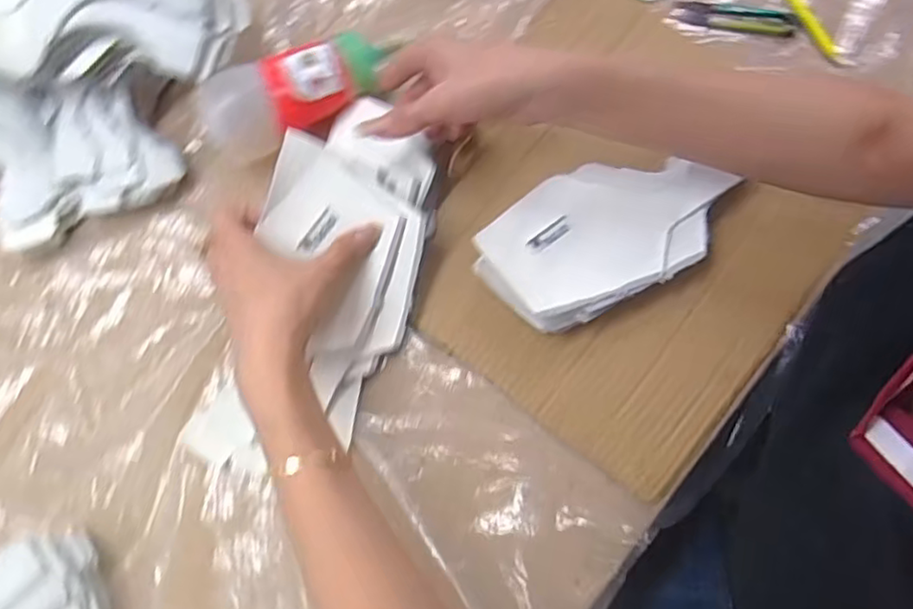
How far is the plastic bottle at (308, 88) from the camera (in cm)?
49.6
